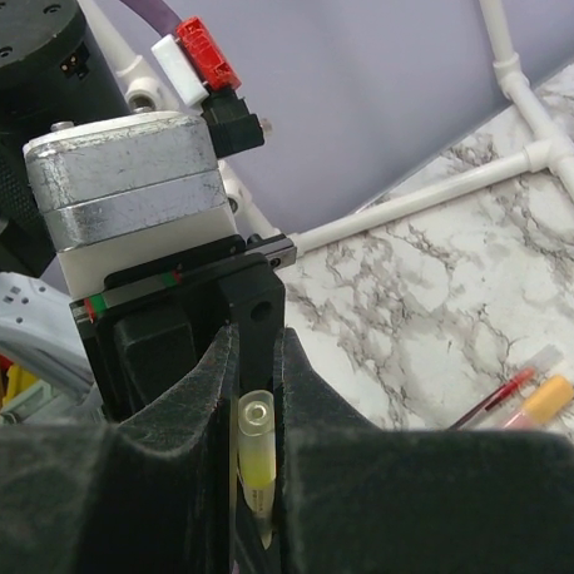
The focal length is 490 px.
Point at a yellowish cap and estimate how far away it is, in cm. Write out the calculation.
Location: (557, 391)
Opposite edges: (530, 417), (568, 381)
Span in pixels = √((568 - 530)² + (417 - 381)²) = 52 px
Real span ≈ 4.3 cm
Depth = focal length · real span / span in pixels = 490 · 4.3 / 52 = 40.5 cm
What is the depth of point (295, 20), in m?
0.579
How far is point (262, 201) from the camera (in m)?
0.706
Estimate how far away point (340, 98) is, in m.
0.654
